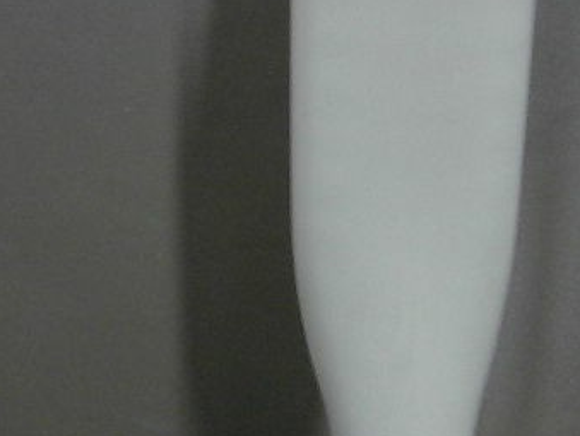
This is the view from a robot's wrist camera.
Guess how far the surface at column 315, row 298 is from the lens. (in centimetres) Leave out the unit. 13.0
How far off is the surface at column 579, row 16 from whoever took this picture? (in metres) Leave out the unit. 0.222
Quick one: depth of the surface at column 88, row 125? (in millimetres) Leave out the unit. 237
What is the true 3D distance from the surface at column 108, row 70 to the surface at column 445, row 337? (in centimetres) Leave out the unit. 14.7
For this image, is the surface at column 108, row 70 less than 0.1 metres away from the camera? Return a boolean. False
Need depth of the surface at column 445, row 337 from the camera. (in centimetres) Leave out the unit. 12.6
